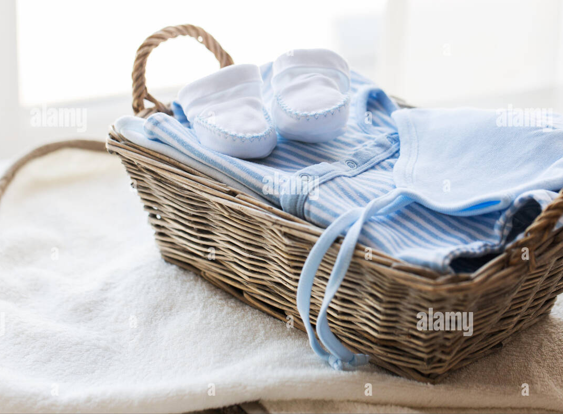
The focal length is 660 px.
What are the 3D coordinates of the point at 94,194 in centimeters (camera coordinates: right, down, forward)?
(-32, -2, 114)

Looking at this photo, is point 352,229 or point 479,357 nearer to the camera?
point 352,229

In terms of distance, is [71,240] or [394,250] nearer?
[394,250]

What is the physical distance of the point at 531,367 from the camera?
71 centimetres

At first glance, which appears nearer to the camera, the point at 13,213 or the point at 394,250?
the point at 394,250

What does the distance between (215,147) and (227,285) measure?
18 cm

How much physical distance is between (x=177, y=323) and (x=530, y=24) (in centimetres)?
111

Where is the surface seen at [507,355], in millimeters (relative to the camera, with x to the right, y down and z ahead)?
(250, 165, 730)

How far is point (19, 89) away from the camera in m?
1.41

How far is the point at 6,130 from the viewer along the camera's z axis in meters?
1.44

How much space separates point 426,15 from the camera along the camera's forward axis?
1.55 m

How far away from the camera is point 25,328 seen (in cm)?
78

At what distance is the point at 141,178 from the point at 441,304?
0.43 metres

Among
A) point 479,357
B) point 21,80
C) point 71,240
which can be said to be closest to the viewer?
point 479,357

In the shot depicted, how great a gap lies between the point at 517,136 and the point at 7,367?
62cm

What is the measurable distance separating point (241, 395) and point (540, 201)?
35 cm

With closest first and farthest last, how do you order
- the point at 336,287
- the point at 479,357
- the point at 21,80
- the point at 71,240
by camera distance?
1. the point at 336,287
2. the point at 479,357
3. the point at 71,240
4. the point at 21,80

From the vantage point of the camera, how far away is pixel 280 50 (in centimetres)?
173

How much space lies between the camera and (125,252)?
3.20 ft

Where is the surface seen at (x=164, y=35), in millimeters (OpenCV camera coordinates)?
(-157, -229, 891)

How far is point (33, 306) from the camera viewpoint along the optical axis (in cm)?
84

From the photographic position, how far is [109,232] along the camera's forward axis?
103 cm

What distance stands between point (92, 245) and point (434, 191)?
0.53 metres
